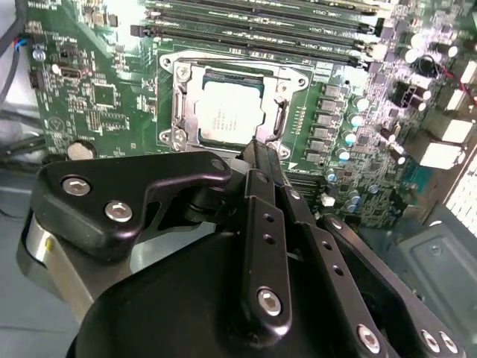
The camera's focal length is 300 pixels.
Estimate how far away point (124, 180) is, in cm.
8.4
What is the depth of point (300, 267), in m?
0.09
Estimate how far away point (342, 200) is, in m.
0.26
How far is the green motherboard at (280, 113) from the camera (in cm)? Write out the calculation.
Real size ~ 29.3 cm
Edge pixels: (40, 113), (426, 113)
Apparent size = 426 - 40 = 386 px
Depth = focal length * real size / apparent size = 300 * 29.3 / 386 = 22.8 cm
